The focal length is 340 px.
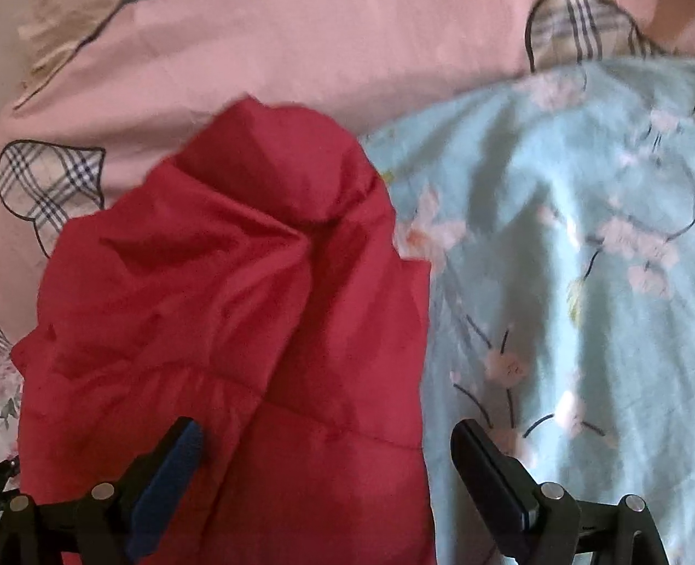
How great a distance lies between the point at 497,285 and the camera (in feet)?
0.541

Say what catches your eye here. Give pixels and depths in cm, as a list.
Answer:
- light blue floral sheet (591, 308): 13.1 cm
- pink duvet (290, 45): 21.9 cm

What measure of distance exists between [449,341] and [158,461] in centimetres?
14.1

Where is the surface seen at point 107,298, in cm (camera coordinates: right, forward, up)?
(-12.1, 14.0, -0.4)

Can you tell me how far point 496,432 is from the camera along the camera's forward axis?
12.3 centimetres

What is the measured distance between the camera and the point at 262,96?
23.9 cm

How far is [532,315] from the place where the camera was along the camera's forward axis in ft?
0.466

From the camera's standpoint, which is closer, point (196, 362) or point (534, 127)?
point (196, 362)

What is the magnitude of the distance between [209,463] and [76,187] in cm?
34.1

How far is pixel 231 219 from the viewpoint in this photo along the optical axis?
0.147m

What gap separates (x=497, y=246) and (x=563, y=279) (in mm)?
43

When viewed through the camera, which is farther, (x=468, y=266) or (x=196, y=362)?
(x=468, y=266)

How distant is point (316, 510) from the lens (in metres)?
0.088

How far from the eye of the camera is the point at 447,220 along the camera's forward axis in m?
0.201

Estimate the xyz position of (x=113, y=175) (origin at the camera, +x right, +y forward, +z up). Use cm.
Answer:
(-23.3, 27.2, 11.8)

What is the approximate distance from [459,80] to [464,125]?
0.177 feet

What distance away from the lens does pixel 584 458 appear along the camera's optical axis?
0.096m

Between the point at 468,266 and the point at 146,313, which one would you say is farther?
the point at 468,266
